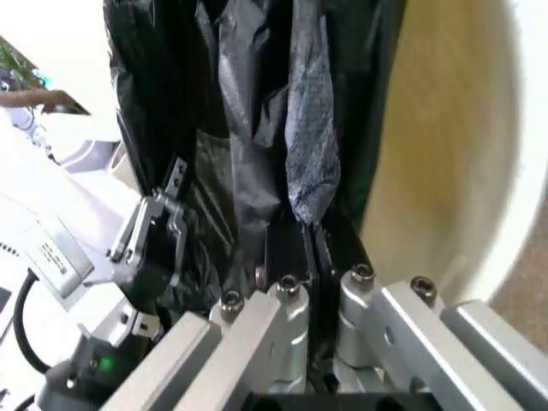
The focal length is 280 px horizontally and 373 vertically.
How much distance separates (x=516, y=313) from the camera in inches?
19.00
